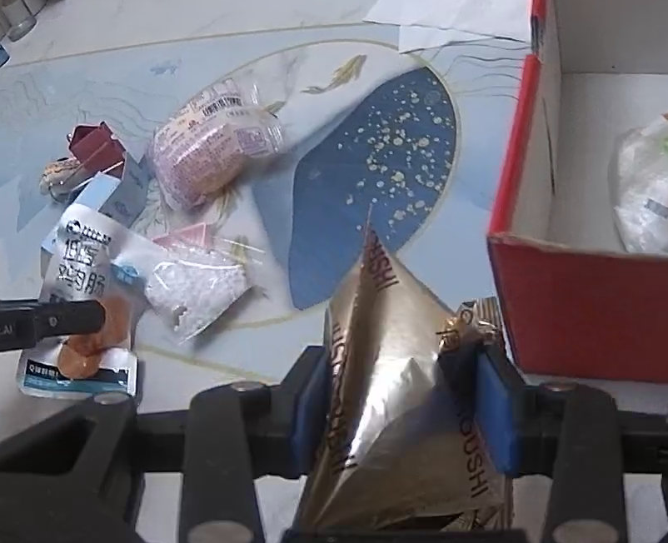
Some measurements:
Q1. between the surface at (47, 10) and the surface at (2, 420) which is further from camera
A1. The surface at (47, 10)

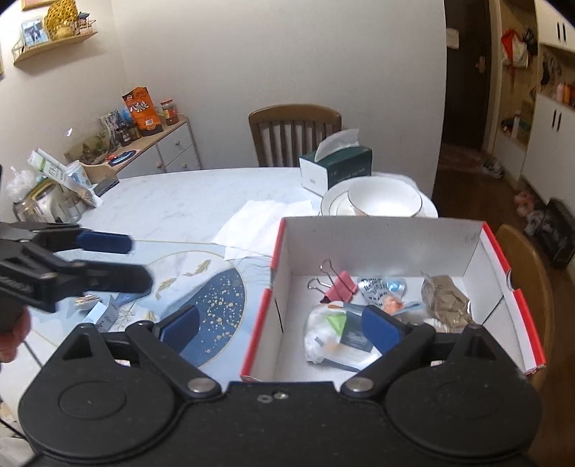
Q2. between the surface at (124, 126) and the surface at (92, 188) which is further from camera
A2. The surface at (124, 126)

